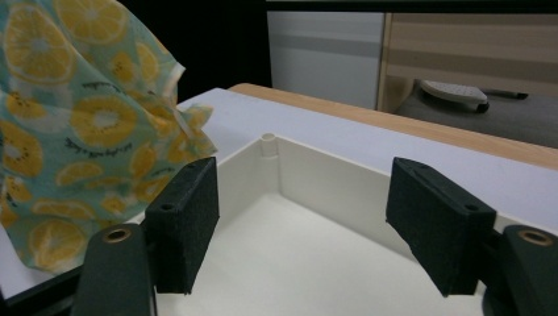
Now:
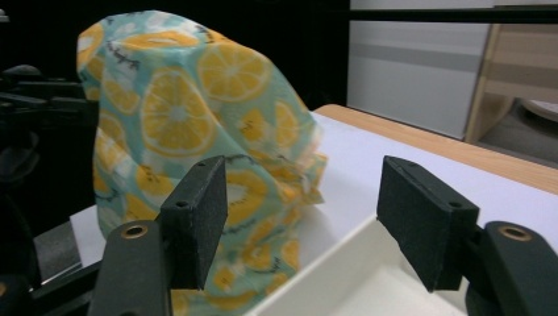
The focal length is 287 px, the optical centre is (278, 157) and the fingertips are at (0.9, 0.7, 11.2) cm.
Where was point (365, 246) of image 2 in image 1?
[241, 173]
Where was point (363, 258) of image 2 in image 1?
[243, 184]
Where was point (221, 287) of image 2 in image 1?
[111, 211]
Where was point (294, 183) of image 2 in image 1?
[167, 117]
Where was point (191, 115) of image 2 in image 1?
[51, 46]
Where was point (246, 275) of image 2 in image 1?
[138, 205]
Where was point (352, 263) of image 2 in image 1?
[231, 187]
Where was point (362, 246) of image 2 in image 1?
[239, 172]
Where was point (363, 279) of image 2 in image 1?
[248, 205]
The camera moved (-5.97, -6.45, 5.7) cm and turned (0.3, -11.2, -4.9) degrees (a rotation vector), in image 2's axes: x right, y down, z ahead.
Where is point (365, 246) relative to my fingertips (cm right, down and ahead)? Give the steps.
Match in image 1: (241, 173)
Lens distortion: small
Corrected for the turn = (241, 173) rotated by (-0.3, 11.2, 4.9) degrees = (296, 174)
Parallax in y = 174 − 246 = -72 px
Pixels from centre = 174 − 157 = 17 px
Depth = (focal length × move down − pixels from centre × move ahead) / parallax = (287 × (-6.45) − 17 × 5.7) / (-72) = (-1851.15 − 96.9) / (-72) = -1948.05 / (-72) = 27.1 cm
Right of the camera = (x − centre x) × depth / focal length = (365 − 278) × 27.1 / 287 = 8.2 cm
Down from the camera = (y − centre y) × depth / focal length = (246 − 157) × 27.1 / 287 = 8.4 cm
Offset = (right, down, depth) − fingertips = (8.2, 8.4, 27.1) − (0.9, 0.7, 11.2) = (7.3, 7.7, 15.9) cm
Between the fingers? no
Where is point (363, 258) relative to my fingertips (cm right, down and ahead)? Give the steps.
Match in image 1: (243, 184)
Lens distortion: small
Corrected for the turn = (243, 184) rotated by (-0.3, 11.2, 4.9) degrees = (297, 185)
Parallax in y = 185 − 258 = -73 px
Pixels from centre = 185 − 157 = 28 px
Depth = (focal length × move down − pixels from centre × move ahead) / parallax = (287 × (-6.45) − 28 × 5.7) / (-73) = (-1851.15 − 159.6) / (-73) = -2010.75 / (-73) = 27.5 cm
Right of the camera = (x − centre x) × depth / focal length = (363 − 278) × 27.5 / 287 = 8.1 cm
Down from the camera = (y − centre y) × depth / focal length = (258 − 157) × 27.5 / 287 = 9.7 cm
Offset = (right, down, depth) − fingertips = (8.1, 9.7, 27.5) − (0.9, 0.7, 11.2) = (7.2, 9.0, 16.3) cm
Between the fingers? no
